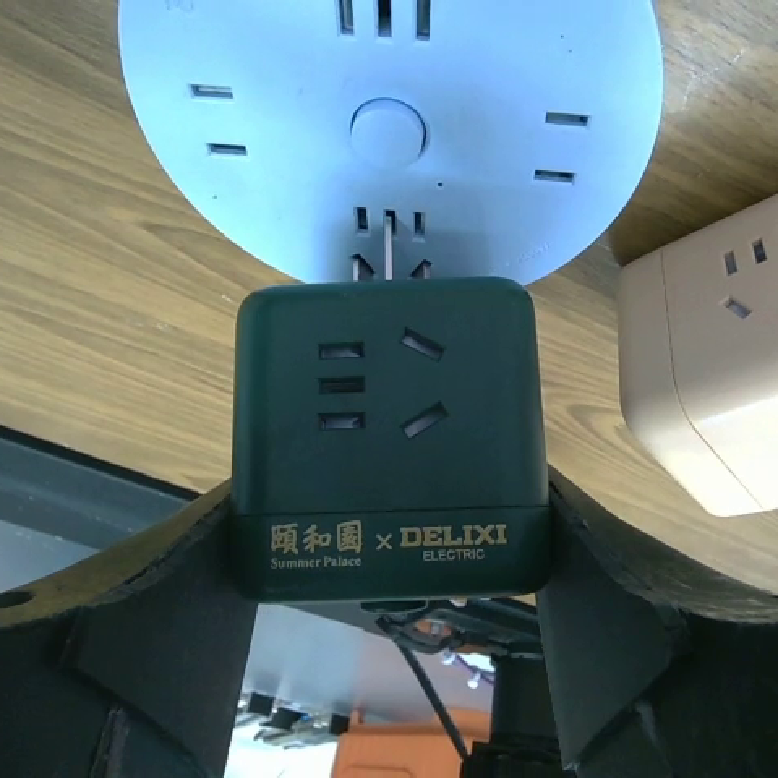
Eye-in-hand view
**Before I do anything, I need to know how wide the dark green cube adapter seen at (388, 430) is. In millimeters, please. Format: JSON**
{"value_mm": 56}

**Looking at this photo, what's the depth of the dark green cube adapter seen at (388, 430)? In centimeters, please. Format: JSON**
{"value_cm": 11.3}

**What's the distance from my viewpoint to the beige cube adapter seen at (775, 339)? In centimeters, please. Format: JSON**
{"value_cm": 12.9}

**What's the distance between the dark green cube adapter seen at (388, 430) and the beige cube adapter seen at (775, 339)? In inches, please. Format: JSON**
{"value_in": 3.2}

